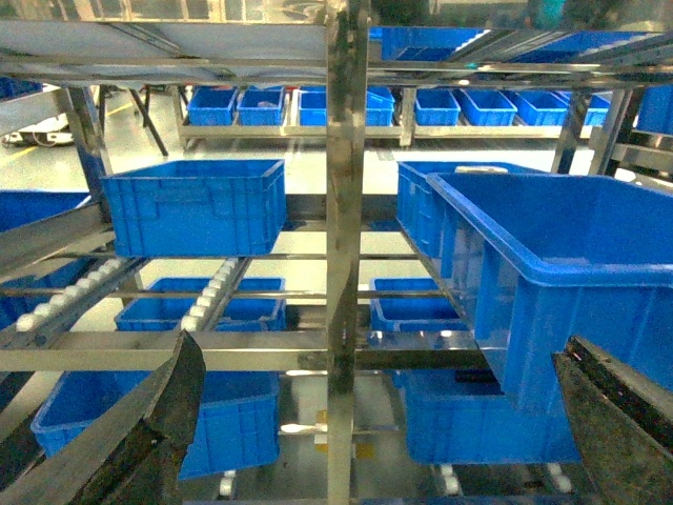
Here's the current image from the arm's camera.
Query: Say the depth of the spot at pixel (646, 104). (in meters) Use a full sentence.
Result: From the lens, the spot at pixel (646, 104) is about 1.210 m away.
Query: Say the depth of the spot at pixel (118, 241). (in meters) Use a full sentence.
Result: From the lens, the spot at pixel (118, 241) is about 0.838 m away.
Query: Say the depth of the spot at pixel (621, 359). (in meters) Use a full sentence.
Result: From the lens, the spot at pixel (621, 359) is about 0.405 m away.
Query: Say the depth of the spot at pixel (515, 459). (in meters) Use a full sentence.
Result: From the lens, the spot at pixel (515, 459) is about 0.867 m away.
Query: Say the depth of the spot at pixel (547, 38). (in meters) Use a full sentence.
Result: From the lens, the spot at pixel (547, 38) is about 0.467 m away.
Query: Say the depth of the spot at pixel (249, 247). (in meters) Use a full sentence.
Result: From the lens, the spot at pixel (249, 247) is about 0.869 m away.
